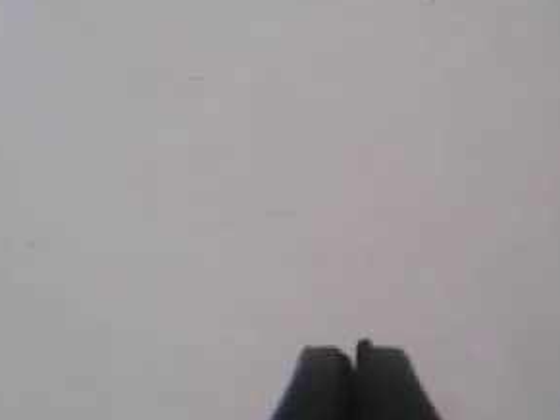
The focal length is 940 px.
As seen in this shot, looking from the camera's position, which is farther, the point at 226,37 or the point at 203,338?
the point at 226,37

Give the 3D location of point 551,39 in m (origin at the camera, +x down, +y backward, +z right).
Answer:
(-0.056, -0.305, 0.089)

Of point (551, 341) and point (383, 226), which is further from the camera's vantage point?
point (383, 226)

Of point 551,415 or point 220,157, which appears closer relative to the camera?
point 551,415

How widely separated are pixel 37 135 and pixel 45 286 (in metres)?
0.06

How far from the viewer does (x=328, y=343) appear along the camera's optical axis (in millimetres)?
248

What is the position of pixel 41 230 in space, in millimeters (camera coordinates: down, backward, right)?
(6, -289, -71)

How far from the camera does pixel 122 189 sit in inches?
11.59

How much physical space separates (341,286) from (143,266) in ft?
0.19

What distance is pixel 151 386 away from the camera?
249mm

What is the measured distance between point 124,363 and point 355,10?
5.88 inches

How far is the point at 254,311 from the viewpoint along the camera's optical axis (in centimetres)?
25.8

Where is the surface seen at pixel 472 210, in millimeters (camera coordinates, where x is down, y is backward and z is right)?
(0, -267, 55)

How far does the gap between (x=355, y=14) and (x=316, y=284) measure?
0.11m

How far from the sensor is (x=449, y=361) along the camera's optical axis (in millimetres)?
238

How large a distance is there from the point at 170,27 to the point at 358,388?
0.26m

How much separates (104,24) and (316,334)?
0.16 meters

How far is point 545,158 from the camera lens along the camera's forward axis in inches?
10.79

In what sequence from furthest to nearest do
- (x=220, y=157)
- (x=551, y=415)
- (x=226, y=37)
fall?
(x=226, y=37), (x=220, y=157), (x=551, y=415)

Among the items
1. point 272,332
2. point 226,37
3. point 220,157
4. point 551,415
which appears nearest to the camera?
point 551,415

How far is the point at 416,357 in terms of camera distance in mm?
241

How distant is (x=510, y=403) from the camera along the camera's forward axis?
229mm

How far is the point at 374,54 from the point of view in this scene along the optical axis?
31.4 cm
